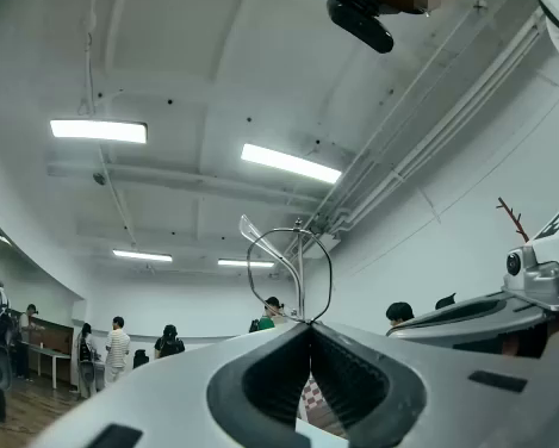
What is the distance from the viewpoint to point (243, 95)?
2116mm

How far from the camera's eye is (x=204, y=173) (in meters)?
2.936

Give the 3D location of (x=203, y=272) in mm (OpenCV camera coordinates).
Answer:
(-2081, 1273, 4673)

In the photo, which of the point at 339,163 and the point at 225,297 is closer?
the point at 339,163

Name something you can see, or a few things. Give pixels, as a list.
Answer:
- glasses (299,278)

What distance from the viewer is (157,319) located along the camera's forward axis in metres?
3.696

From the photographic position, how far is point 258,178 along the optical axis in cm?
310.5

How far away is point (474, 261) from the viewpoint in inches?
49.97

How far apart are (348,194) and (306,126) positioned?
1320 mm

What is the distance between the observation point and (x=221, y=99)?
83.53 inches

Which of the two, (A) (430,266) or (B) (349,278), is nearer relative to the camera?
(A) (430,266)

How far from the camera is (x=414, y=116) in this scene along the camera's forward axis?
6.321 feet

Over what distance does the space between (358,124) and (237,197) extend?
2.265 m

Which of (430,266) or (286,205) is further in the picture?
(286,205)

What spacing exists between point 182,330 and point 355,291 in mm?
4037

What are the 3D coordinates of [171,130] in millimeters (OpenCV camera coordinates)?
(-1614, -1369, 2367)

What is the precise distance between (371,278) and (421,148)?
2.130 metres

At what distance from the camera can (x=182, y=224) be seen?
3.737m
